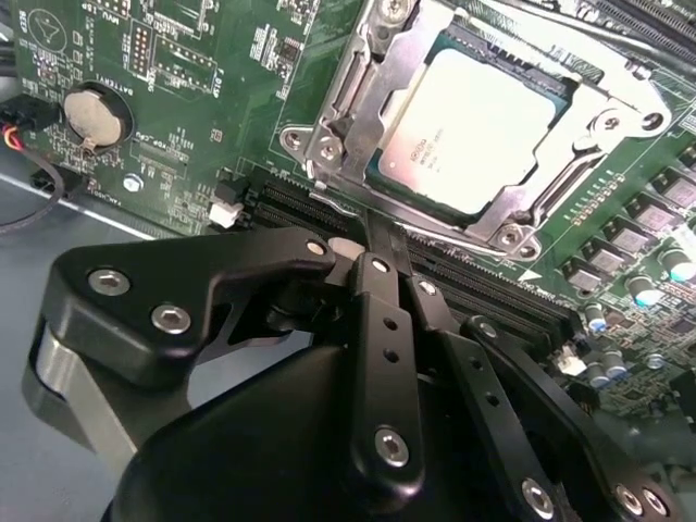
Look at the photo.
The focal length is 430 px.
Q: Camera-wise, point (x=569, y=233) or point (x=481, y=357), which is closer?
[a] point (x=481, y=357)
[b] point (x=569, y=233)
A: a
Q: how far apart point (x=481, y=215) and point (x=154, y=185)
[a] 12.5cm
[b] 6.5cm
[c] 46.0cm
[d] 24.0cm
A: a
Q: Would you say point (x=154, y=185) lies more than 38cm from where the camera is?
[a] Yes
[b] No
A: b
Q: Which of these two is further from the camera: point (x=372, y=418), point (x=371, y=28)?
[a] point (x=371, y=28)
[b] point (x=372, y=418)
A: a
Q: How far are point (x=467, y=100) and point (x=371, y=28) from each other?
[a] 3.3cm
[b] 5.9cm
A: a
